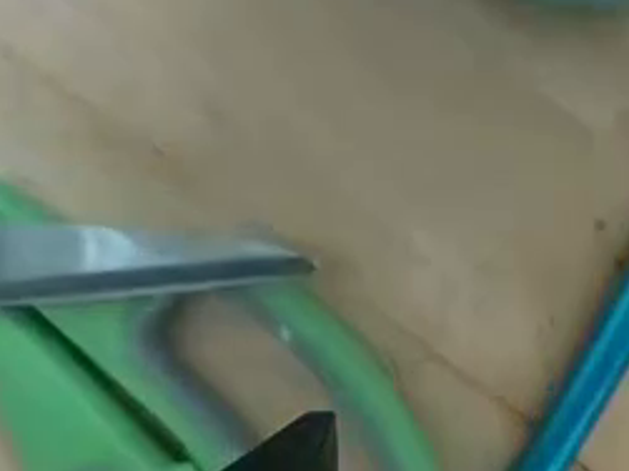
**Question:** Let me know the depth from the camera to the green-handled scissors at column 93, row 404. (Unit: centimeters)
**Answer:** 14.1 centimeters.

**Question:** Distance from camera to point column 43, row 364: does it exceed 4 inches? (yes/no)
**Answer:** Yes.

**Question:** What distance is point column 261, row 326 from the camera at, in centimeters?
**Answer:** 13.9 centimeters.

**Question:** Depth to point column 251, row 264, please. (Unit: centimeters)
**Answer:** 13.6 centimeters.

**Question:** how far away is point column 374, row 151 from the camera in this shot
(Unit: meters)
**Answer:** 0.137 meters.

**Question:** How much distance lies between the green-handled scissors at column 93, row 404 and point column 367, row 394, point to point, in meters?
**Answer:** 0.046 meters.

